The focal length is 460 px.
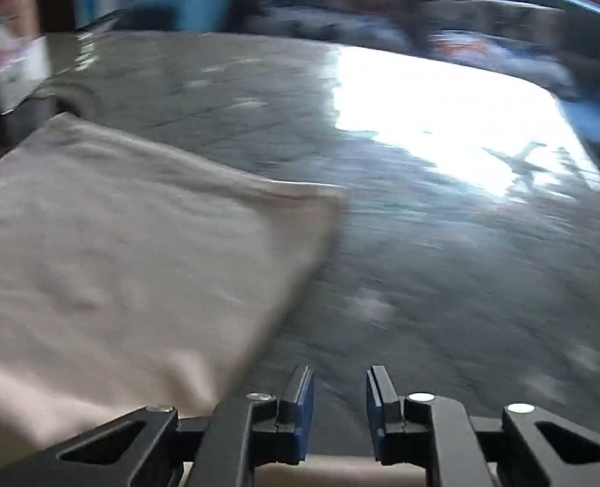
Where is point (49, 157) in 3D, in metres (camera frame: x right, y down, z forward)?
(-0.202, -0.070, 0.320)

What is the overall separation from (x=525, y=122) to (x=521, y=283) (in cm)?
25.1

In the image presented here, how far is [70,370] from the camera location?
183 millimetres

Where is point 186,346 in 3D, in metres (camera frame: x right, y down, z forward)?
(-0.052, 0.046, 0.199)

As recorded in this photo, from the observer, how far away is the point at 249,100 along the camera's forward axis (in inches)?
15.70

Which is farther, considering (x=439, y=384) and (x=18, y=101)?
(x=18, y=101)

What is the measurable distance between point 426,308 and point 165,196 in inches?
6.90

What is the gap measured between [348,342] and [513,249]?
0.13m

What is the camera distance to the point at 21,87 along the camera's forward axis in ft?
1.35

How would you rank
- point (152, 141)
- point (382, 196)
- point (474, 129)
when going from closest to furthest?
point (382, 196)
point (152, 141)
point (474, 129)

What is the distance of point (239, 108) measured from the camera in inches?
15.23

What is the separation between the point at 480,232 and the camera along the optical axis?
276mm

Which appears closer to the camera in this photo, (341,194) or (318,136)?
(341,194)

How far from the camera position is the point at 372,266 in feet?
0.81

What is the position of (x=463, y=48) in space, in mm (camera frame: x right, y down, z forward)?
(560, -695, 1423)

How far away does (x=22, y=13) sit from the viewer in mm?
483

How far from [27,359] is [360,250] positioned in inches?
7.38

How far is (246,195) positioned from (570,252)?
0.721 ft

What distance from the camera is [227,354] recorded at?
7.81 inches

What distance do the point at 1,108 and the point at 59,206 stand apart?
23.5 centimetres

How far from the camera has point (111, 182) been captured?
0.965 feet

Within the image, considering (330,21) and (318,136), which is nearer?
(318,136)

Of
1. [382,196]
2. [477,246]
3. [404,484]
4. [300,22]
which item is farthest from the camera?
[300,22]
